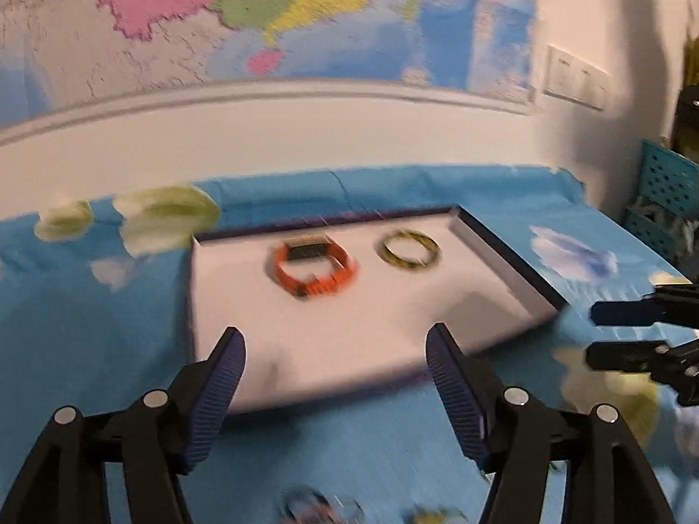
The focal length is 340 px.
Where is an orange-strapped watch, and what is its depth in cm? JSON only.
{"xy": [314, 248], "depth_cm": 31.2}
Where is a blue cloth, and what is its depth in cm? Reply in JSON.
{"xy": [95, 364], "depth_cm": 19.2}
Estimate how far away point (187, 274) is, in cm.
25.0
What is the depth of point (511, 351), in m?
0.234
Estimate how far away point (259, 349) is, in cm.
22.9
